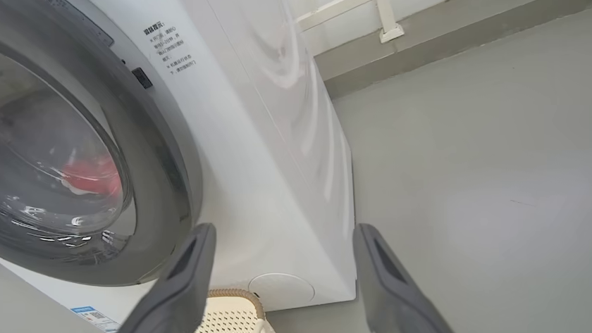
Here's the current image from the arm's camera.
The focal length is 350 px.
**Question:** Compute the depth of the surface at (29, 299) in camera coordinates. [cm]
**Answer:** Roughly 112.3 cm

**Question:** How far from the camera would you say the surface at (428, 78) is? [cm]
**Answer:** Roughly 107.6 cm

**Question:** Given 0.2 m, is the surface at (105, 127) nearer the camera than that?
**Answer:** No

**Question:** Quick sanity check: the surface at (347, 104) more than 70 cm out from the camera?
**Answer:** Yes

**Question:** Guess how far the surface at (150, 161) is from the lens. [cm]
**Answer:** Roughly 35.4 cm

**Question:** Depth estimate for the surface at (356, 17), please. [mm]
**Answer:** Roughly 1292 mm

